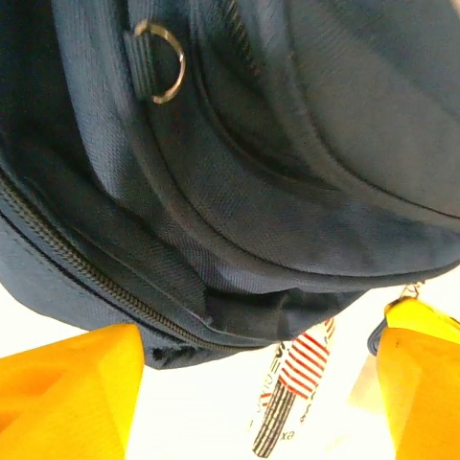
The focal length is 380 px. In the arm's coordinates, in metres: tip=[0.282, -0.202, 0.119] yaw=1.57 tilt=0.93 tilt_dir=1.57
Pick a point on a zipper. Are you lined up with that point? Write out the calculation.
Zipper: at (20, 201)
Where the gripper would land if lowered vertically: (160, 287)
Gap right in the image ~ -0.026 m
Gap up in the image ~ 0.035 m
Image right, in the arm's axes = (cos(yaw), sin(yaw)) = (cos(1.57), sin(1.57)) = (0.001, 1.000)
Image up, in the arm's axes = (-sin(yaw), cos(yaw)) = (-1.000, 0.001)
Move = gap right * image right + gap up * image up = -0.026 * (0.001, 1.000) + 0.035 * (-1.000, 0.001) = (-0.035, -0.026) m
New position = tip + move = (0.282, -0.202) + (-0.035, -0.026) = (0.247, -0.228) m
Distance to move = sqrt((-0.035)**2 + (-0.026)**2) = 0.044 m
Lined up (within 0.02 m)? 0.044 >= 0.02, so no
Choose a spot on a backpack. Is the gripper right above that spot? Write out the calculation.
Backpack: at (248, 210)
Where the gripper would land if lowered vertically: (160, 287)
Gap right in the image ~ 0.022 m
Gap up in the image ~ 0.023 m
Image right, in the arm's axes = (cos(yaw), sin(yaw)) = (cos(1.57), sin(1.57)) = (0.001, 1.000)
Image up, in the arm's axes = (-sin(yaw), cos(yaw)) = (-1.000, 0.001)
Move = gap right * image right + gap up * image up = 0.022 * (0.001, 1.000) + 0.023 * (-1.000, 0.001) = (-0.023, 0.022) m
New position = tip + move = (0.282, -0.202) + (-0.023, 0.022) = (0.259, -0.180) m
Distance to move = sqrt((-0.023)**2 + 0.022**2) = 0.032 m
Lined up (within 0.02 m)? 0.032 >= 0.02, so no
